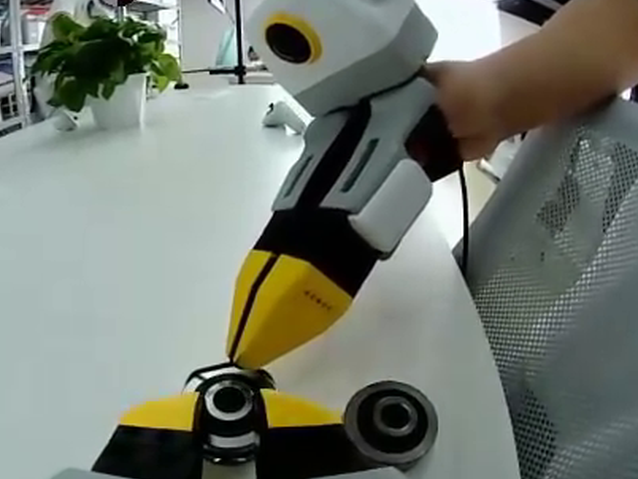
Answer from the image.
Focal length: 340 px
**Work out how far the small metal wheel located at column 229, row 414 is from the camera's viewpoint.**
Roughly 11.1 cm.

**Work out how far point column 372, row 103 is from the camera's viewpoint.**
Roughly 14.0 cm.

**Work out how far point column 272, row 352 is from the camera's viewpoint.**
Roughly 12.0 cm.

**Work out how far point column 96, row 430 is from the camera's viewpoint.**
Roughly 10.5 cm.

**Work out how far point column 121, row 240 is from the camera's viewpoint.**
Roughly 24.2 cm.

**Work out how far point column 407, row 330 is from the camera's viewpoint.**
Roughly 19.4 cm.

